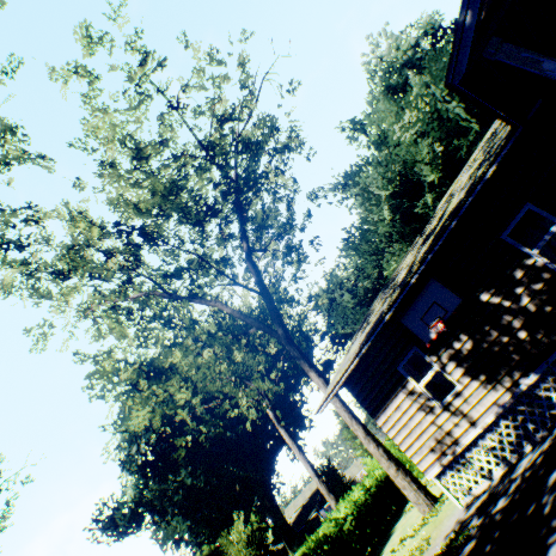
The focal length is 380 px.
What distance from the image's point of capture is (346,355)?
1508cm

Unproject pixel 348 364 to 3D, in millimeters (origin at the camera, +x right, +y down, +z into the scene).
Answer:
(2132, 2564, 12082)

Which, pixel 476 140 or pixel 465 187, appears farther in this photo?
pixel 476 140

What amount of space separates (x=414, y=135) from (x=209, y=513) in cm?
4023

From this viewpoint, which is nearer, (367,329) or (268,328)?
(367,329)

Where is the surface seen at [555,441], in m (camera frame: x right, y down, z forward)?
(6.11, 3.56, 9.01)

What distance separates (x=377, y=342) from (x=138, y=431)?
3537 cm

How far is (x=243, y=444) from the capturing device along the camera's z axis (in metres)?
43.9

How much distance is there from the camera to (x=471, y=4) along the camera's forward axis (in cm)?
458

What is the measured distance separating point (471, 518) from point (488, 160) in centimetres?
862

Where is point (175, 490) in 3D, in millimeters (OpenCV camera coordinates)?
(-10352, 20970, 40403)

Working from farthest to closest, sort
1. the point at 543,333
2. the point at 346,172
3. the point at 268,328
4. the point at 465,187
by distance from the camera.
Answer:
the point at 346,172 → the point at 268,328 → the point at 465,187 → the point at 543,333

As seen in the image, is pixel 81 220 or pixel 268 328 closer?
pixel 81 220

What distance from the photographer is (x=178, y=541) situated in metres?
49.1

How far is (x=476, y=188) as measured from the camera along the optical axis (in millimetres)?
8804

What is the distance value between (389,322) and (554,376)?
413cm

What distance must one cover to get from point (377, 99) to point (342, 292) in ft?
104

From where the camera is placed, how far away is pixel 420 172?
29136 mm

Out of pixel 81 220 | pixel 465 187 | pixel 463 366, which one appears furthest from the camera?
pixel 81 220

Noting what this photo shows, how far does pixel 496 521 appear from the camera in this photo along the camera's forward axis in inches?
328

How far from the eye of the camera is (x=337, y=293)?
190 ft

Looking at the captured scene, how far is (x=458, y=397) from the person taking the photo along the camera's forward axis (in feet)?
36.9

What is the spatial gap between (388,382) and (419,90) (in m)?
26.3
